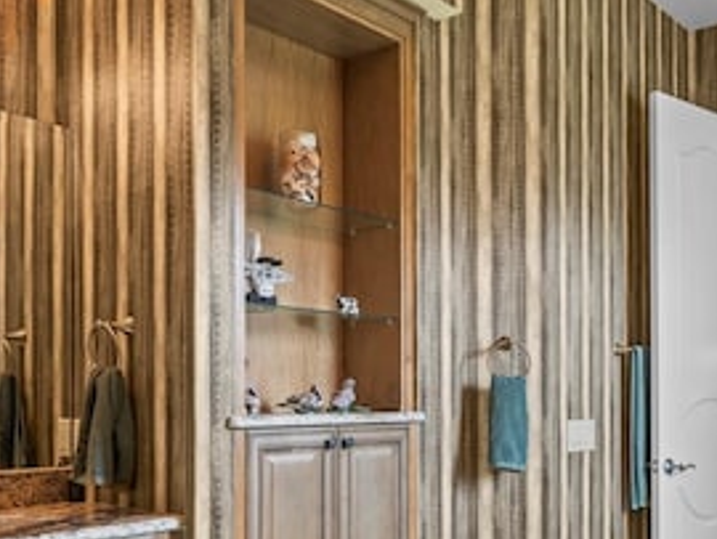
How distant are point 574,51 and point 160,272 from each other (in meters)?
1.96

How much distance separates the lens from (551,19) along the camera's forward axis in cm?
348

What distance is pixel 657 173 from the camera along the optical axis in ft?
11.8

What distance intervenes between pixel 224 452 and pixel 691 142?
97.2 inches

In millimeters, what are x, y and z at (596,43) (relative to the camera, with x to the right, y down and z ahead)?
(975, -904, 3688)

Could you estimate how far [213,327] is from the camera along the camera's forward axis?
2409 mm

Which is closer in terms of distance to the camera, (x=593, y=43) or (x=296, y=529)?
(x=296, y=529)

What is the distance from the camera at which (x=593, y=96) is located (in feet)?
11.9

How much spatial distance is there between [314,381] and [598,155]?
5.03 ft

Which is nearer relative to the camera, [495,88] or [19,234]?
[19,234]

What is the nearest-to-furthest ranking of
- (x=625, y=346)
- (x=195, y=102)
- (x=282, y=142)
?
(x=195, y=102)
(x=282, y=142)
(x=625, y=346)

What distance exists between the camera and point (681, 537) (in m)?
3.50

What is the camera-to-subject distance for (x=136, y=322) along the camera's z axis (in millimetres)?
2520

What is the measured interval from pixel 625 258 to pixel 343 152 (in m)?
1.34

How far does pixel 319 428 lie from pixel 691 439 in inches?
72.7

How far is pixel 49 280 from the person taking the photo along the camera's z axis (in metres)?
2.73

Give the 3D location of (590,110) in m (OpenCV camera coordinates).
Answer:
(0.94, -0.63, 3.62)

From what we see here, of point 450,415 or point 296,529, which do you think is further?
point 450,415

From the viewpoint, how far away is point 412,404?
291 cm

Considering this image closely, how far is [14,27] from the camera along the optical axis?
2.88 m

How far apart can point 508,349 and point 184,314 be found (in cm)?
128

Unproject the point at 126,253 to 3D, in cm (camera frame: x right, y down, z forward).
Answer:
(-64, -3, 259)

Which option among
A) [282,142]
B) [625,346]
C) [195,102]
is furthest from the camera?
[625,346]
